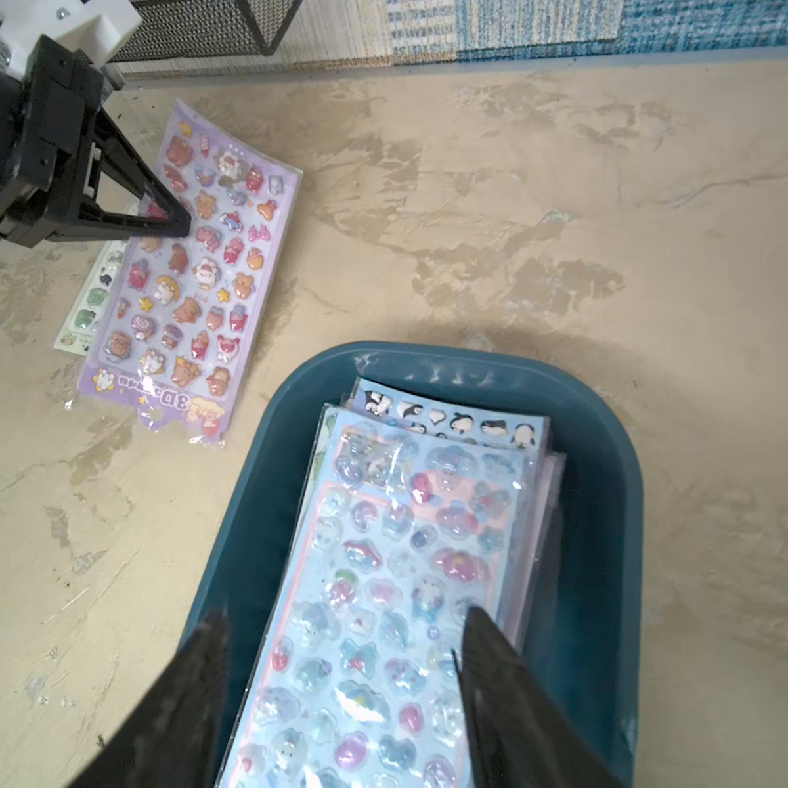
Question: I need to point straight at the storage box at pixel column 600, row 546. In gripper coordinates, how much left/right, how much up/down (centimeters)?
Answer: Aligning the claw with the storage box at pixel column 600, row 546 in the end effector's frame takes 11.1 cm right and 5.4 cm down.

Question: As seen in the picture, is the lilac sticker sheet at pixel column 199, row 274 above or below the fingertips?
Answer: The lilac sticker sheet at pixel column 199, row 274 appears above the fingertips in the picture.

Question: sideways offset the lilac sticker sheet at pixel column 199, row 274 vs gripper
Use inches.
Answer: About 4.0 in left.

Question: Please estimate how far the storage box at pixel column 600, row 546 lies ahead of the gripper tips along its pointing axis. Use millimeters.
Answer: Approx. 82 mm.

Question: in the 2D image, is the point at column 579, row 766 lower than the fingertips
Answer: Yes.

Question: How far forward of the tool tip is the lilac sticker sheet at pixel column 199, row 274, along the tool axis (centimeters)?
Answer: The lilac sticker sheet at pixel column 199, row 274 is 24.2 cm ahead.

